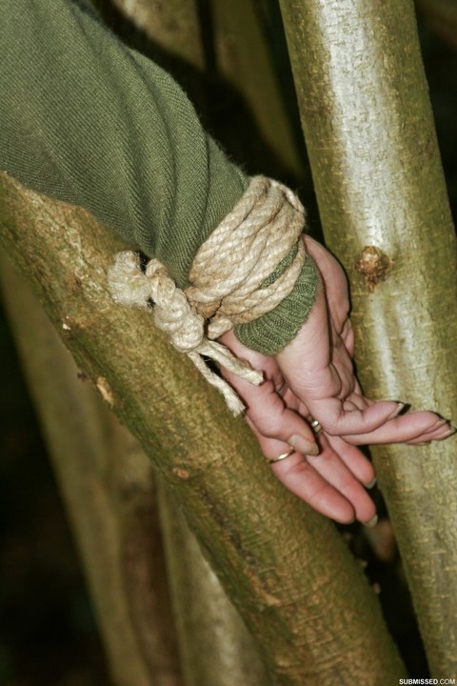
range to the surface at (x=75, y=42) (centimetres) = 61.5
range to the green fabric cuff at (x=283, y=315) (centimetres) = 67.0
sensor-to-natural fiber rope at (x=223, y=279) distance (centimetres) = 65.5
